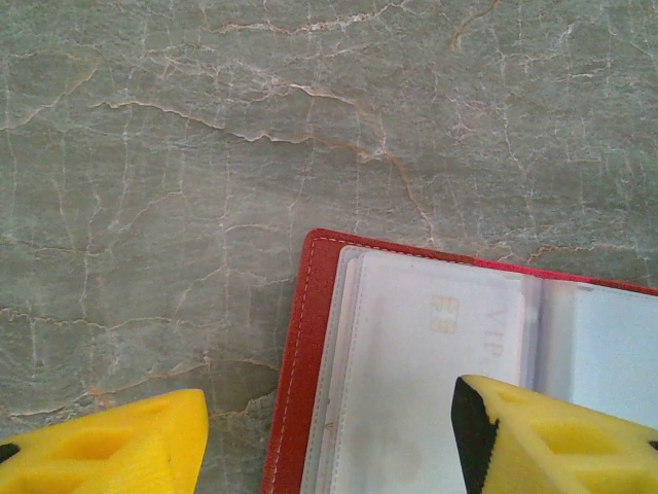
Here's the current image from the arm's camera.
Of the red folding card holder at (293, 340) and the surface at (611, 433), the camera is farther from the red folding card holder at (293, 340).
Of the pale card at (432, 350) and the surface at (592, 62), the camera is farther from the surface at (592, 62).
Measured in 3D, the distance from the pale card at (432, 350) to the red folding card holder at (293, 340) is 4.4 centimeters.
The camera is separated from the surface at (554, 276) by 14.0 centimeters.
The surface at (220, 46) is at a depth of 14.7 centimeters.
